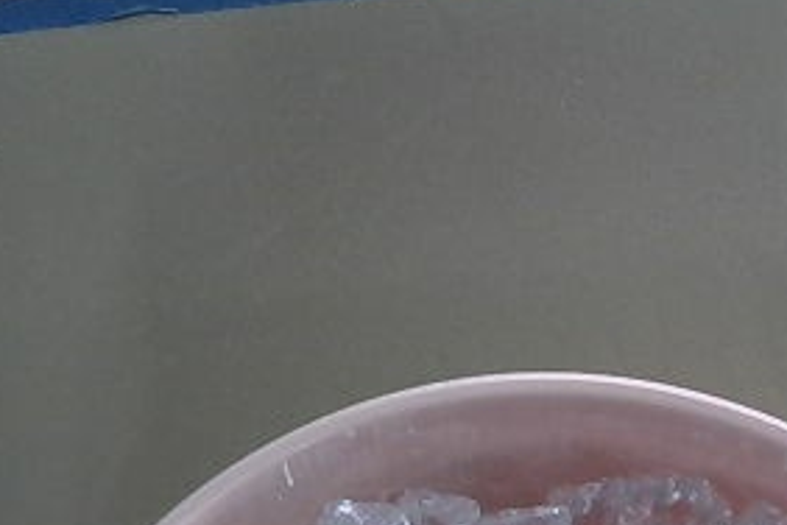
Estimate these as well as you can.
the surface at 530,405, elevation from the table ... 9.2cm
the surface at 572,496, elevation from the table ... 4.7cm
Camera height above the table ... 32.2cm
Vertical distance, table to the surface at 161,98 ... 0.0cm
